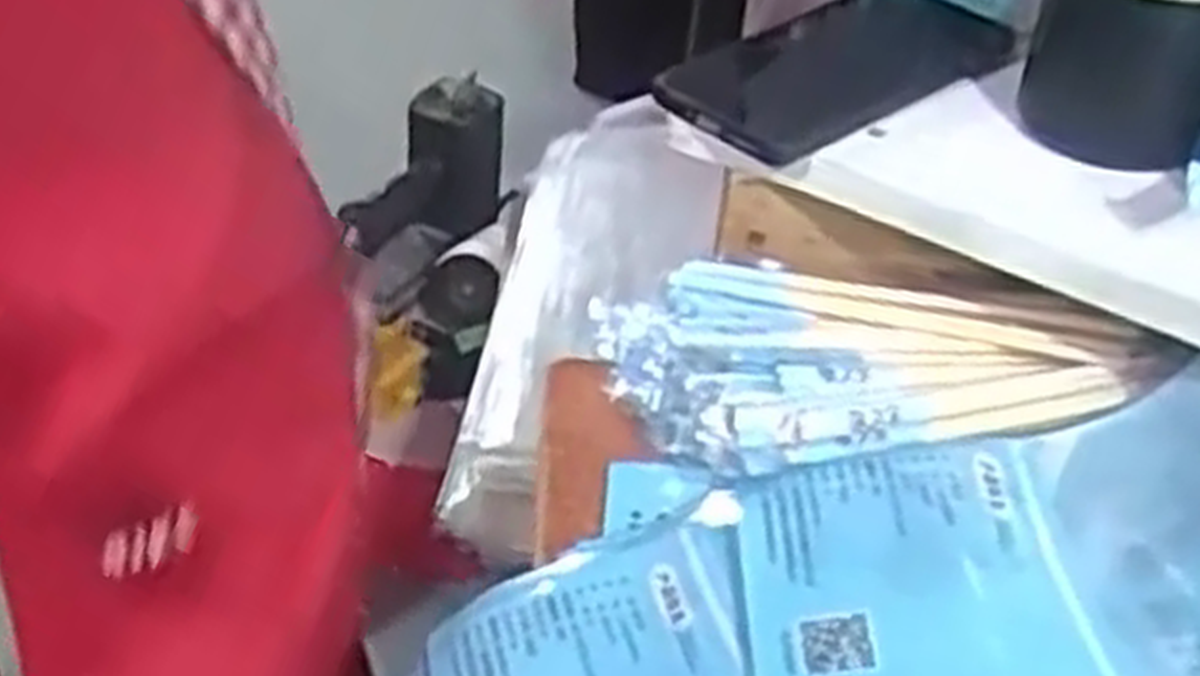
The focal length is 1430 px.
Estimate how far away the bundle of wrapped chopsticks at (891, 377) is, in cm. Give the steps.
Edges: (591, 309), (1173, 374)
Actual size ≈ 24.8 cm
Apparent size = √((1173 - 591)² + (374 - 309)²) = 586 px
Distance = focal length × actual size / apparent size = 1430 × 24.8 / 586 = 60.5 cm
